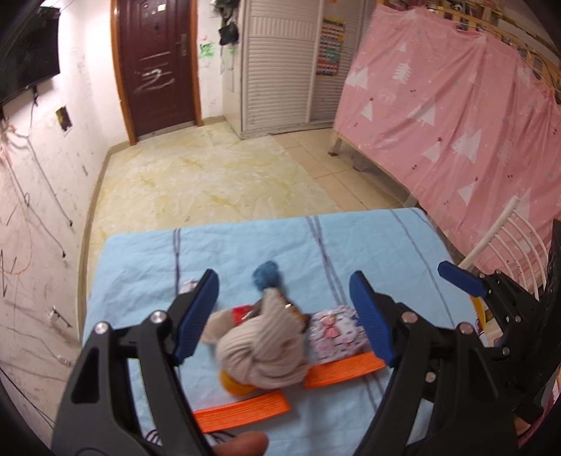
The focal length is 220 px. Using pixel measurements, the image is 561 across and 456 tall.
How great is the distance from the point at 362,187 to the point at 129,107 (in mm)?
2483

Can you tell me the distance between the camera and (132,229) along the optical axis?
118.2cm

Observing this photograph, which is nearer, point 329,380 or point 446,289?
point 329,380

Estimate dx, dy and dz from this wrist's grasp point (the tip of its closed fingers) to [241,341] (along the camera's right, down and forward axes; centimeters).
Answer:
(-3.3, 5.9, 1.7)

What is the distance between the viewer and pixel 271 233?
1.010 ft

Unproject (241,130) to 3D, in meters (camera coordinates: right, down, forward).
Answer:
(-0.416, -0.887, 1.958)

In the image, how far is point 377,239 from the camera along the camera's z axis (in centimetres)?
32.1

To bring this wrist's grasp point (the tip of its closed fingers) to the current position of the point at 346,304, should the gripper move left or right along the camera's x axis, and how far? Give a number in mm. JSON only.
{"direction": "right", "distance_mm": 77}

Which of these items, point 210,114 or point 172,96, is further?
point 210,114

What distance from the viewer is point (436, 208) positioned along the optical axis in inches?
43.98

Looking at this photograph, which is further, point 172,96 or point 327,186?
point 172,96

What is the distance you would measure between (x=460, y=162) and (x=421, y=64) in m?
0.700

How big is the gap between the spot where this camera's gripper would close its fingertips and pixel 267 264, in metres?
0.119

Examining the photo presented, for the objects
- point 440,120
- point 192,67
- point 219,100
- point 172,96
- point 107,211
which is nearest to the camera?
point 440,120

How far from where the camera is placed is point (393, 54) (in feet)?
3.408

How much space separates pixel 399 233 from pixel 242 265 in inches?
10.30

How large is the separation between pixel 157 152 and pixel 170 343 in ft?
7.365

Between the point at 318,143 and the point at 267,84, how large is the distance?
794mm

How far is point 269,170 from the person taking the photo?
169.9 cm

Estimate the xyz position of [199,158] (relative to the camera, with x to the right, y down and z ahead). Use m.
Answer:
(-0.746, -0.555, 1.758)

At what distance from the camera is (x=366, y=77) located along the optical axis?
1291mm

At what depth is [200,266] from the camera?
263 millimetres

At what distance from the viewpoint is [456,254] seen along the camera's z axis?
1.167m

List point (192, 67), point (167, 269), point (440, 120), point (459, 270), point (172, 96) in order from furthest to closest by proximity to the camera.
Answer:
point (172, 96)
point (192, 67)
point (440, 120)
point (167, 269)
point (459, 270)

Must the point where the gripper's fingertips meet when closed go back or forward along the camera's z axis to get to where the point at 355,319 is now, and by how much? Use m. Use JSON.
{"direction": "forward", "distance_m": 0.073}

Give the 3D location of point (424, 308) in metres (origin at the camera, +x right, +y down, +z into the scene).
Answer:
(0.200, 0.124, 0.241)

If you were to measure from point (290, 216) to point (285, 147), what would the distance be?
2.916ft
